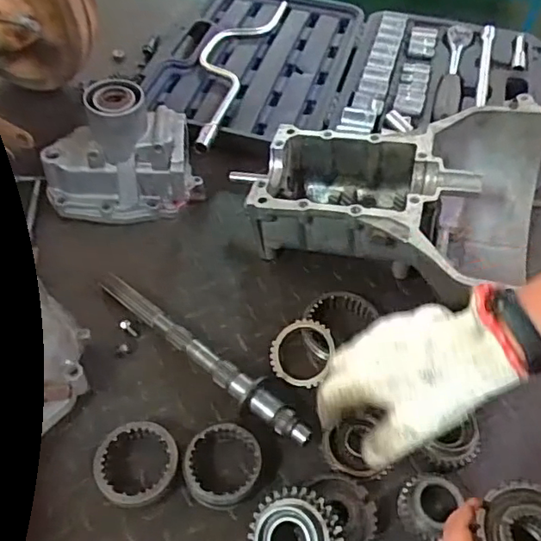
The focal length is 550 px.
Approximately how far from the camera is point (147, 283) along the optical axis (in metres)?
0.626

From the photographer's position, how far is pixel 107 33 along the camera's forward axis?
0.881 metres

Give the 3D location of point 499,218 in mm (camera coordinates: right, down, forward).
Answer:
(271, -62, 655)

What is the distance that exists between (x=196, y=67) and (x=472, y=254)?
0.492 meters

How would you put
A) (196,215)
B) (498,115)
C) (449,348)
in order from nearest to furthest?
1. (449,348)
2. (498,115)
3. (196,215)

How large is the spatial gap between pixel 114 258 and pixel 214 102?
0.284 meters

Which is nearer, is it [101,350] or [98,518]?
[98,518]

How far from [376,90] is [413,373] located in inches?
19.89

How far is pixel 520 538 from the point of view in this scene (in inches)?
12.34

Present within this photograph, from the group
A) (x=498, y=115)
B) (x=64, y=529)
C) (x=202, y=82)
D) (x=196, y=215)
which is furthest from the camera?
(x=202, y=82)

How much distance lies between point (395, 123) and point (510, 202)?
18.7 cm

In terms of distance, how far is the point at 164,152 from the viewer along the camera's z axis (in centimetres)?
63.8

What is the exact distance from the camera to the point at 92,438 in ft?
1.678

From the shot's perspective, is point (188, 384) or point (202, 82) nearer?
point (188, 384)

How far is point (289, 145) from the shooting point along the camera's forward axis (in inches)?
25.45

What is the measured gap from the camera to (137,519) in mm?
469

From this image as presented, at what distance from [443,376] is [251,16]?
2.534 feet

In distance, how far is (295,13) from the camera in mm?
933

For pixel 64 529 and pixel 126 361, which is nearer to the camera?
pixel 64 529

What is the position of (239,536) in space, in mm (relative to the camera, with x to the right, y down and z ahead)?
(-26, 222, 462)

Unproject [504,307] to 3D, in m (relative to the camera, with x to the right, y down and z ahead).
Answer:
(0.163, 0.025, 0.384)

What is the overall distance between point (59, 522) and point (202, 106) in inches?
21.67

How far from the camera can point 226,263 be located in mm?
646
